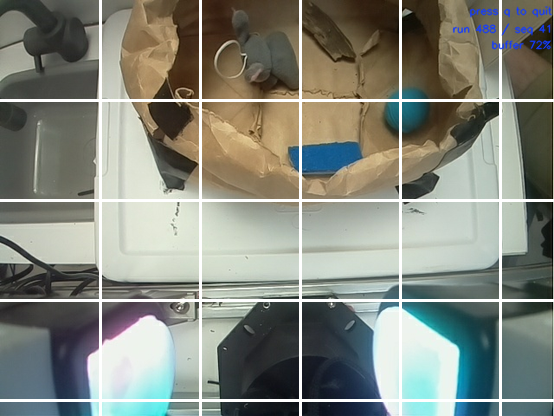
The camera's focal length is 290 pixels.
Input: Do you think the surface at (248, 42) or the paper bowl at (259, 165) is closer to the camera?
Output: paper bowl at (259, 165)
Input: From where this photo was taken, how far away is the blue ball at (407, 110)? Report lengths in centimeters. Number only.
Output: 26.1
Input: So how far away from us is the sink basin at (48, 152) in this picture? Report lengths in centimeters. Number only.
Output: 34.9
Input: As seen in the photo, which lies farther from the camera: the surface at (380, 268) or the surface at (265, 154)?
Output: surface at (380, 268)
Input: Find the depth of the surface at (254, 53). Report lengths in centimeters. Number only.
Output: 25.1
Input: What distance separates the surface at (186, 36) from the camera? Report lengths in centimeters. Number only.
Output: 29.2
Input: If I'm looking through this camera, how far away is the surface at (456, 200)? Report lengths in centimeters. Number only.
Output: 28.1
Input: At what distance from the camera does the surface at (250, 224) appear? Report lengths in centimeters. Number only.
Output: 28.3
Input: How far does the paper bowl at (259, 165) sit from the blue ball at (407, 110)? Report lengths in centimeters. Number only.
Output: 18.3
